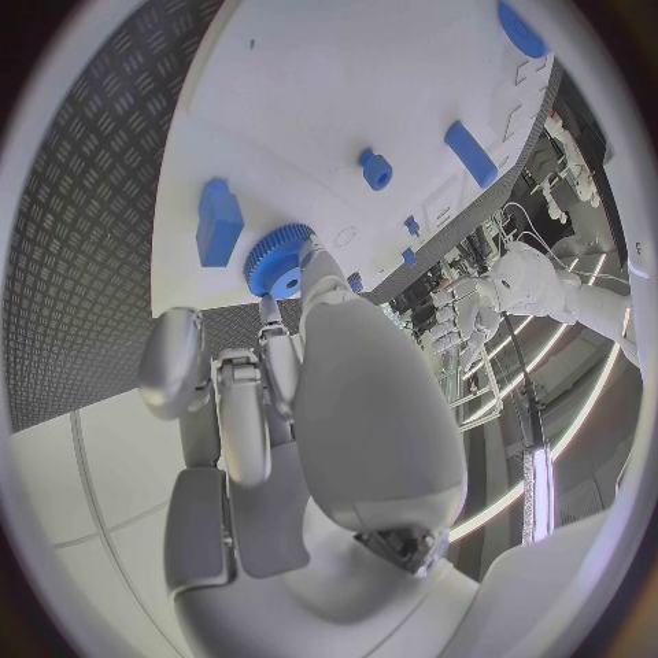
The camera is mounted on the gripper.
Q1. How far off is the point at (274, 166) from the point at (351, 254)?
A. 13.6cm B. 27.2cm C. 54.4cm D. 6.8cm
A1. A. 13.6cm

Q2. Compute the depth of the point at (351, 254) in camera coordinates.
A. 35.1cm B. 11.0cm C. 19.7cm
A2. C. 19.7cm

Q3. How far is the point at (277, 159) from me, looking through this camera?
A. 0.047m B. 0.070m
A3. B. 0.070m

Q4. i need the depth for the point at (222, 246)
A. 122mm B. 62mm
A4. B. 62mm

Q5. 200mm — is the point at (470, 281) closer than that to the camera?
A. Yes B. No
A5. B. No

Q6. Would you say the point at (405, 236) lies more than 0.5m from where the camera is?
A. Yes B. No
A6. B. No

